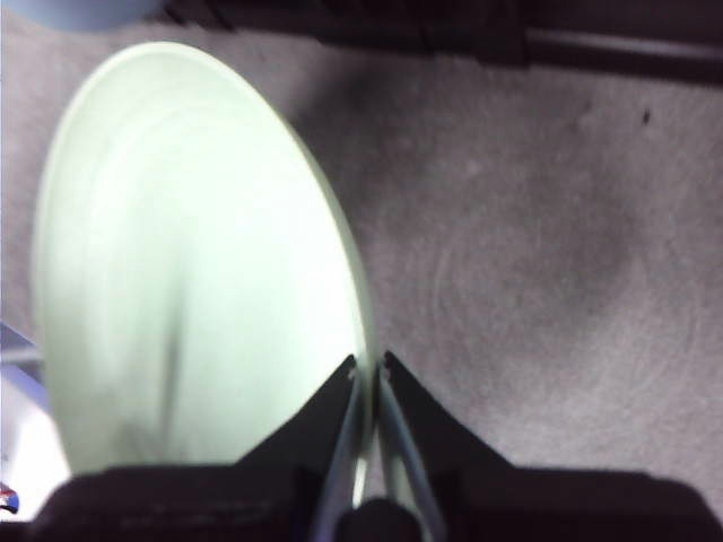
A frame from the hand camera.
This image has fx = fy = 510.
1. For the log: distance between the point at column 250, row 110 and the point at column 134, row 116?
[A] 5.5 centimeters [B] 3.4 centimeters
[A] 5.5 centimeters
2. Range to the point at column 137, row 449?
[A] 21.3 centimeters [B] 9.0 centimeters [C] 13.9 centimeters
[A] 21.3 centimeters
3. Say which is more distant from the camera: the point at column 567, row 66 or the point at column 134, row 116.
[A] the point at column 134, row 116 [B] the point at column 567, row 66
[B] the point at column 567, row 66
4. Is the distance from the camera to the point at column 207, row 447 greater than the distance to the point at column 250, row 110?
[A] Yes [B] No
[A] Yes
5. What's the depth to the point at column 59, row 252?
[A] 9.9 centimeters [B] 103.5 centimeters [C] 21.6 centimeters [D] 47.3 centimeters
[C] 21.6 centimeters
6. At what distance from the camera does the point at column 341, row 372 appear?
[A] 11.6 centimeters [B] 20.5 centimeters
[A] 11.6 centimeters
